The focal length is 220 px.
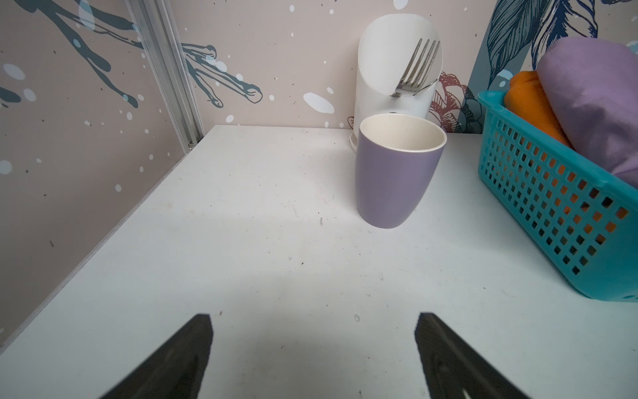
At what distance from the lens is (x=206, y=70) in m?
0.431

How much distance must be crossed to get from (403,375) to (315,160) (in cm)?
28.8

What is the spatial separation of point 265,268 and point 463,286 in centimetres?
19.3

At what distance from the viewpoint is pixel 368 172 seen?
22.6 cm

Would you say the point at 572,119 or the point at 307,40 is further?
the point at 307,40

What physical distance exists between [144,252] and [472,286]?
0.336 m

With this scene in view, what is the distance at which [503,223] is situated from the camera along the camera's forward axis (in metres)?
0.273

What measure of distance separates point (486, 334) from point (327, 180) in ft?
0.772

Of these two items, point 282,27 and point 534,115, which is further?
point 282,27

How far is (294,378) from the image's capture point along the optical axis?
0.527ft

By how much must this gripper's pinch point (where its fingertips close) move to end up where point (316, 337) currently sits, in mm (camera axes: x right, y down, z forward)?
(0, 57, 85)

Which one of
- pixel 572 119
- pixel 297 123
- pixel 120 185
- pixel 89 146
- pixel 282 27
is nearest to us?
pixel 572 119

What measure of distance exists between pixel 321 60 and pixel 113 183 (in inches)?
15.30

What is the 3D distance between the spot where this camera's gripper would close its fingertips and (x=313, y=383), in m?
0.098

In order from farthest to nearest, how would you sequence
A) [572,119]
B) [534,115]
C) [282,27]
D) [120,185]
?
[282,27] > [120,185] > [534,115] > [572,119]

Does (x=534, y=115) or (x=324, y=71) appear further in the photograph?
(x=324, y=71)

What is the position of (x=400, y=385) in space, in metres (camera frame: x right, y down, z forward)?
(0.059, 0.126, 0.157)

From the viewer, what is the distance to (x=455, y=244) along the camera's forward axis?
248mm

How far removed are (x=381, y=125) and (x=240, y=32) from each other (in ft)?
1.047

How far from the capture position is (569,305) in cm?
19.9

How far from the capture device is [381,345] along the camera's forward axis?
17.6cm

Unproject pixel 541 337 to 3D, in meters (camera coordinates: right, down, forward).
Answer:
(0.182, 0.107, 0.180)

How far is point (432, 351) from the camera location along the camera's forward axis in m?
0.083

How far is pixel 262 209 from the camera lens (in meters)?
0.290

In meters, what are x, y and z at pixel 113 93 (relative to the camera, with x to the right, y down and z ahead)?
(-0.300, -0.141, 0.329)

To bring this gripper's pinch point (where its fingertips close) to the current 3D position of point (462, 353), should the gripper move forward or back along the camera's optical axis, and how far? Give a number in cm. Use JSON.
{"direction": "back", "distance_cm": 2.5}

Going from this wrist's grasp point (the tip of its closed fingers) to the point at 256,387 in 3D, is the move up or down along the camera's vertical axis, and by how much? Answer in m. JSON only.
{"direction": "down", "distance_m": 0.076}
